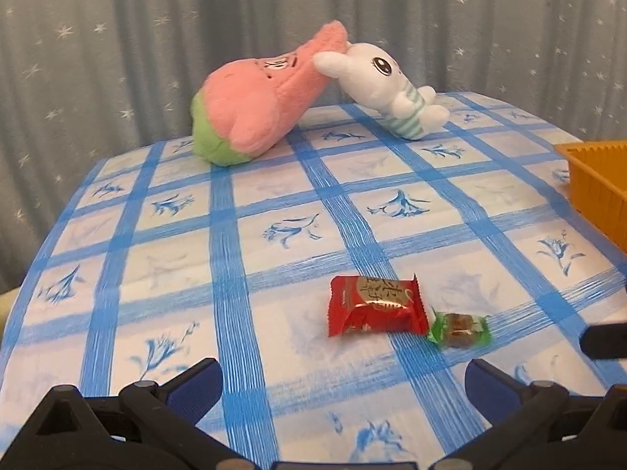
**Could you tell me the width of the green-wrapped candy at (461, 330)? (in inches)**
Roughly 0.9 inches.

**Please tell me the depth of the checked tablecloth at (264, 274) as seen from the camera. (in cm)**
Estimated at 30.1 centimetres.

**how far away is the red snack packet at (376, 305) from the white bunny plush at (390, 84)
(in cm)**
About 31.6 centimetres.

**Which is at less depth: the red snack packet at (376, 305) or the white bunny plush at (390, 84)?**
Looks like the red snack packet.

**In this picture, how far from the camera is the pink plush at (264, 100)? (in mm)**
It's about 397 millimetres away.

